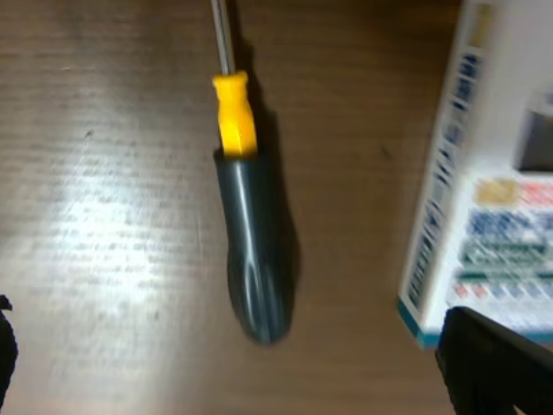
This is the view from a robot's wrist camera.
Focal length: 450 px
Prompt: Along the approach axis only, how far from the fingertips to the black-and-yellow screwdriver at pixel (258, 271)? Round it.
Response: 2 in

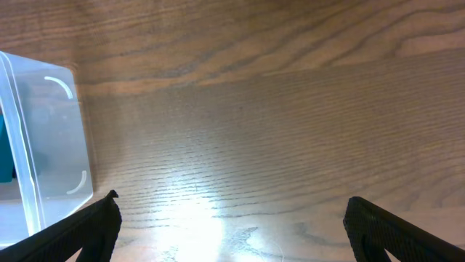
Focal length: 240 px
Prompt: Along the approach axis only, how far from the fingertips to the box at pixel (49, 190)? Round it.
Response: 7 in

